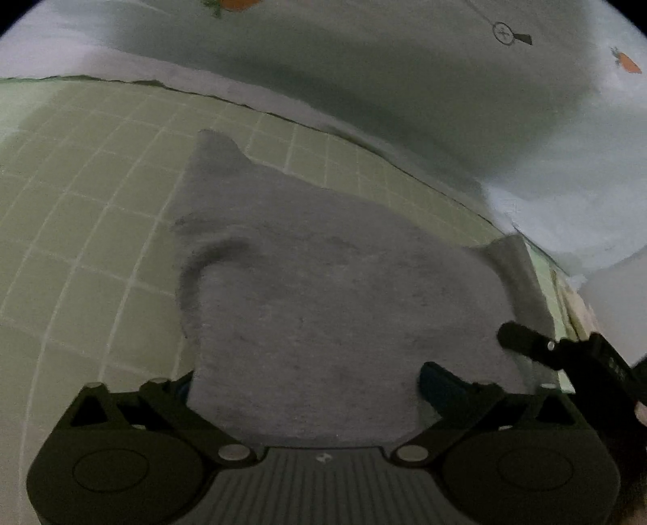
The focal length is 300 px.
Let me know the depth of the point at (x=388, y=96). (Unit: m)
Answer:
0.307 m
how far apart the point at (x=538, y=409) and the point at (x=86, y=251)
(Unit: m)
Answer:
0.210 m
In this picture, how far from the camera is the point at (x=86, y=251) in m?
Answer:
0.126 m
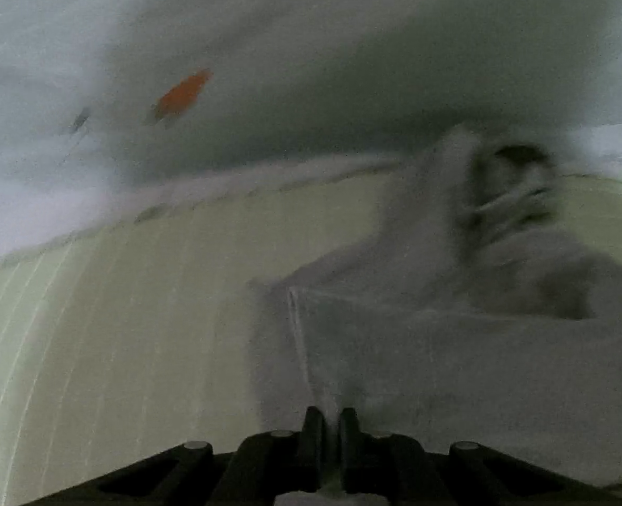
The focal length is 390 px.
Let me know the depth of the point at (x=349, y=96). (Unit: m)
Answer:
0.382 m
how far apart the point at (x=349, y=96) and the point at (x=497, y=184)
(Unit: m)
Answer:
0.172 m
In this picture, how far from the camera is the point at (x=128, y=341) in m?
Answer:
0.270 m
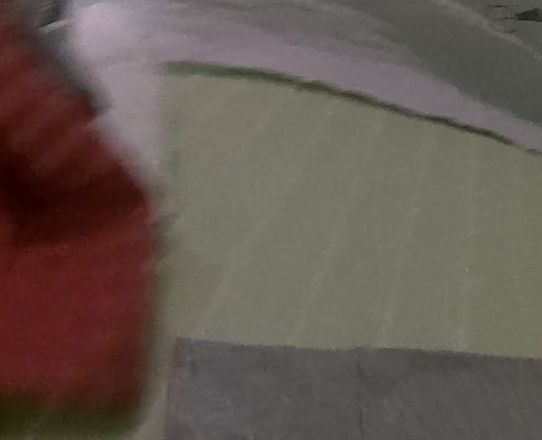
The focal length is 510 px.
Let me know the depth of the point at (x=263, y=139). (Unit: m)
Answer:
0.338 m
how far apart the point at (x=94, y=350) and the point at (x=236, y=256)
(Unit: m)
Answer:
0.096 m
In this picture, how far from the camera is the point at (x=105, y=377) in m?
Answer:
0.168 m
